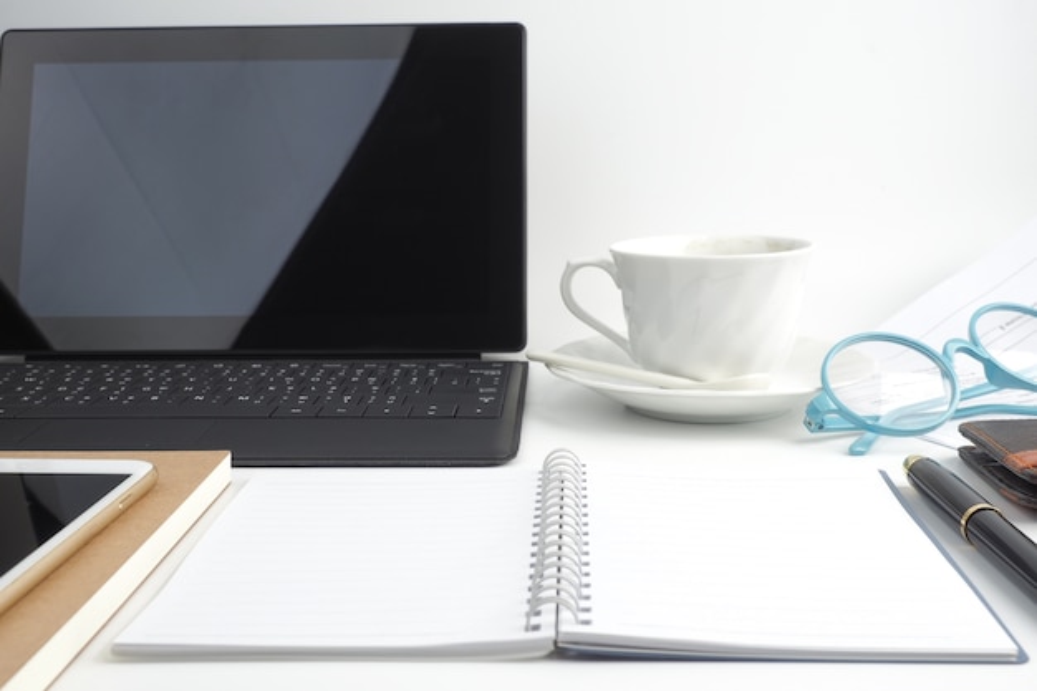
(1) Is the white coffee cup located more distant from the camera compared to the notebook spiral binding?
Solution: Yes.
(2) Which is closest to the camera between pixel (845, 73) and the lined notebook page @ (772, 569)?
Solution: Comparing pixel (845, 73) with the lined notebook page @ (772, 569), the nearer to the camera is the lined notebook page @ (772, 569).
(3) How far off is pixel (373, 458) from whoever took this picture? A rough figure will do.
Solution: The estimated depth of pixel (373, 458) from the camera is 67 centimeters.
(4) How long would a straight line from pixel (373, 458) to the white coffee cup @ (701, 302) be? A rough figure will do.
Solution: Pixel (373, 458) and the white coffee cup @ (701, 302) are 18 centimeters apart.
(5) Determine the distance from the lined notebook page @ (772, 569) to the white saucer @ (699, 403). A rough figure will do.
Solution: distance from the lined notebook page @ (772, 569) to the white saucer @ (699, 403) is roughly 16 centimeters
(6) From the camera, how far is the white saucer? A rough figure will do.
Solution: The photo places the white saucer at a depth of 70 centimeters.
(7) The spiral notebook further away than pixel (365, 96)?
Solution: No.
